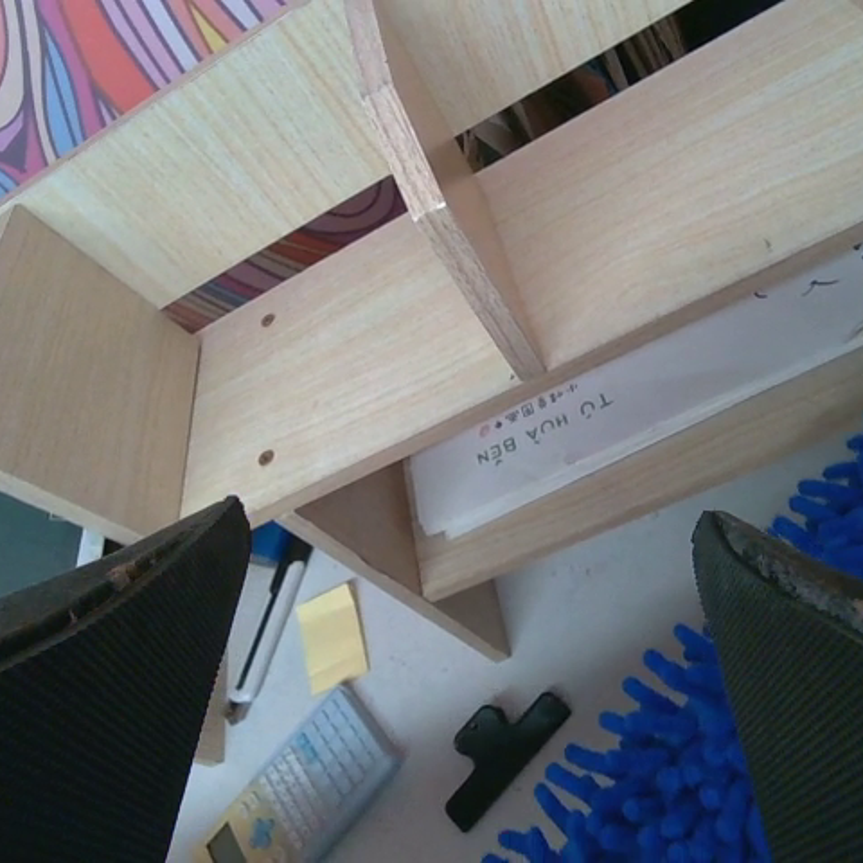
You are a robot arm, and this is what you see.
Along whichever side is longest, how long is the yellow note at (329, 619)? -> 7.5 cm or so.
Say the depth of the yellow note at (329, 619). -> Approximately 57.3 cm.
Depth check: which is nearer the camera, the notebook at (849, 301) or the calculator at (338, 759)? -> The notebook, by the look of it.
